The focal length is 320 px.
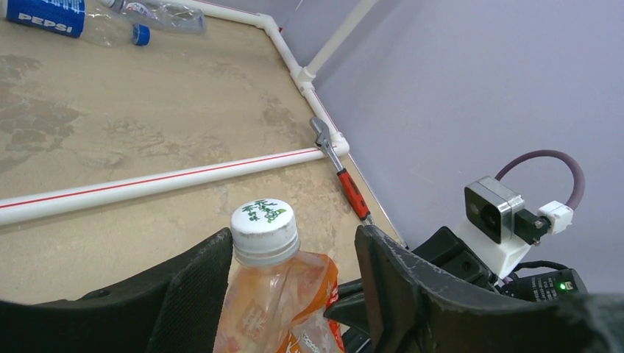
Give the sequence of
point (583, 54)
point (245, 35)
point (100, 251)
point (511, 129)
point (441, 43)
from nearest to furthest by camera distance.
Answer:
1. point (100, 251)
2. point (583, 54)
3. point (511, 129)
4. point (441, 43)
5. point (245, 35)

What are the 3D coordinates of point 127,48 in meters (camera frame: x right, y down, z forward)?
(-0.304, -0.209, 0.508)

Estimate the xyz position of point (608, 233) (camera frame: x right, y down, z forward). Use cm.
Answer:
(46.3, 8.8, 49.7)

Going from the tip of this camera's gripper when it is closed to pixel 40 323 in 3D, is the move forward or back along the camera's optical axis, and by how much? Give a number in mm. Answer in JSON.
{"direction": "back", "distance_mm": 106}

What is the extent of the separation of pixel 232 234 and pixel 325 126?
530 millimetres

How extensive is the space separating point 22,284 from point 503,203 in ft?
1.421

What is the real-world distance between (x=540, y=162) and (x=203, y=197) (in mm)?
556

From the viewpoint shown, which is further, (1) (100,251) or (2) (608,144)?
(2) (608,144)

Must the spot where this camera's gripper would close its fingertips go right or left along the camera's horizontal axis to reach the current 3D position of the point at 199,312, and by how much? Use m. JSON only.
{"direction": "left", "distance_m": 0.030}

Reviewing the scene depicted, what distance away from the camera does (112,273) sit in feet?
1.132

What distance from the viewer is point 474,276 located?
0.811 feet

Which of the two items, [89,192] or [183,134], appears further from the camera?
[183,134]

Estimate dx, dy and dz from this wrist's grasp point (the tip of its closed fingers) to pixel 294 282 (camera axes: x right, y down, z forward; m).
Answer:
(-0.005, 0.036, 0.035)

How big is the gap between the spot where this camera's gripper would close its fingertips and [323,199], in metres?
0.460

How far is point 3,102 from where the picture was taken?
0.363m

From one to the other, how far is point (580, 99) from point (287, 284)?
1.834ft

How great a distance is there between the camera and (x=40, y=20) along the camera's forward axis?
418mm

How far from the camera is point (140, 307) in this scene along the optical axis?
0.065 metres

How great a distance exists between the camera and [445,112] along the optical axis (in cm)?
63.0

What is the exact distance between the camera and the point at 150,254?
378mm

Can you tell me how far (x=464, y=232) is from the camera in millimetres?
277

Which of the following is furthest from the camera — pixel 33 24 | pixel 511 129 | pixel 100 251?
pixel 511 129

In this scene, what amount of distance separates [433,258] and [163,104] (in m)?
0.447

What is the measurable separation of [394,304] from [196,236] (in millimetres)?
379

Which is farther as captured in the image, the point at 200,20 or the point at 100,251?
the point at 200,20

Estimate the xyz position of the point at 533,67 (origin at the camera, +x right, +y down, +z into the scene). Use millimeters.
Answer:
(361, -184, 522)

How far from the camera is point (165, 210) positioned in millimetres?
415
